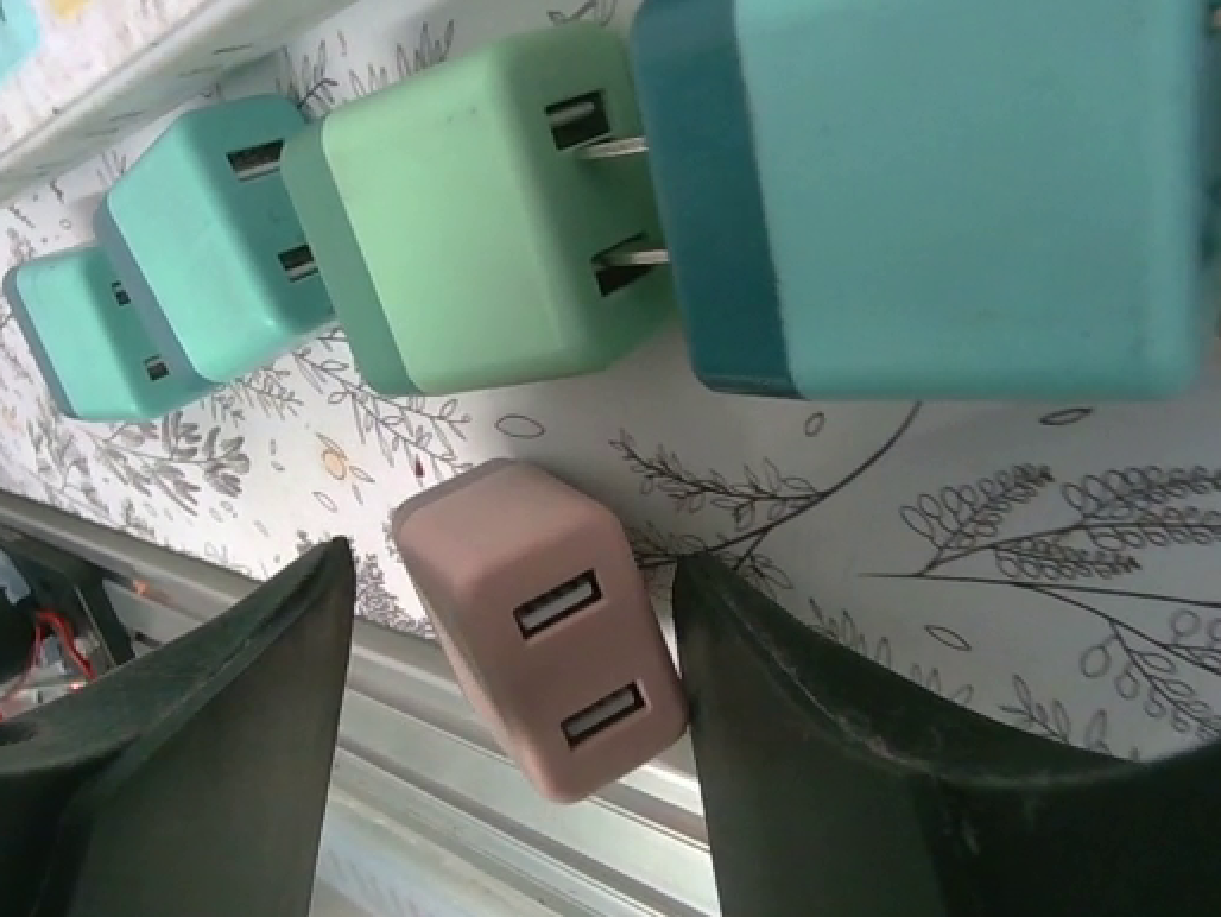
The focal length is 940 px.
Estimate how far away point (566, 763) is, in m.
0.132
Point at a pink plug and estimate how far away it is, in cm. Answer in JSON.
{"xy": [557, 635], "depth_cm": 12.8}
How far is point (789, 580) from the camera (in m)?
0.138
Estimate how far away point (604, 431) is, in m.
0.150
